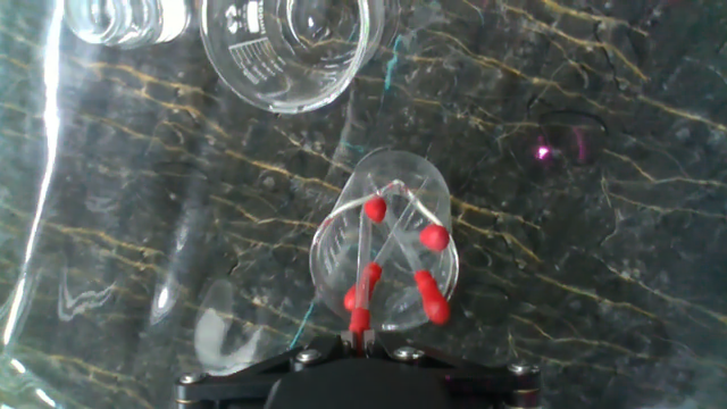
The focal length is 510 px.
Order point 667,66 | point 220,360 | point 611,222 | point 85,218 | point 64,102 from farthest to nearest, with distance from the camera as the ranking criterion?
1. point 220,360
2. point 85,218
3. point 64,102
4. point 611,222
5. point 667,66

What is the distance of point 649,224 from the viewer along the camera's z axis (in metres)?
0.367

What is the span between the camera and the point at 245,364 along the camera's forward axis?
46.3 cm

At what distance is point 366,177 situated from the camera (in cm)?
36.8

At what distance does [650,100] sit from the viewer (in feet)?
1.108

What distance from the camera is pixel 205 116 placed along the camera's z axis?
383 millimetres

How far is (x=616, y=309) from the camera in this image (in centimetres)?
39.4

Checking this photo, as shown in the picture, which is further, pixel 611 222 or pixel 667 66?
pixel 611 222

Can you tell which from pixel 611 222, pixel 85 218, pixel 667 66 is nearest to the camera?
pixel 667 66

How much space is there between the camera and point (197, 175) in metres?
0.401

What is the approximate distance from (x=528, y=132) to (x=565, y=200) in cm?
5.8

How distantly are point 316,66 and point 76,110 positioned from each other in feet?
0.632

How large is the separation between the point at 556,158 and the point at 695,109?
0.091 meters

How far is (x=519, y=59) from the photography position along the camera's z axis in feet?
1.114

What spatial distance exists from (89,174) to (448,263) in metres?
0.304

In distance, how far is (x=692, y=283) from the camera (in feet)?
1.241

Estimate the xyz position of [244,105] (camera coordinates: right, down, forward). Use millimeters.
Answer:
(-90, -69, 376)

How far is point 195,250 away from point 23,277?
0.172 m

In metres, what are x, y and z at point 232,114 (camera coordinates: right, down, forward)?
(-0.100, -0.063, 0.380)

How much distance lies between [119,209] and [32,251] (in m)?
0.101

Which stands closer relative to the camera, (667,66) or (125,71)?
(667,66)

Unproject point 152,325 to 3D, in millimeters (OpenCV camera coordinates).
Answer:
(-192, 113, 462)

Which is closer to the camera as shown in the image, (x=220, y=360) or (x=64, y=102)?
(x=64, y=102)
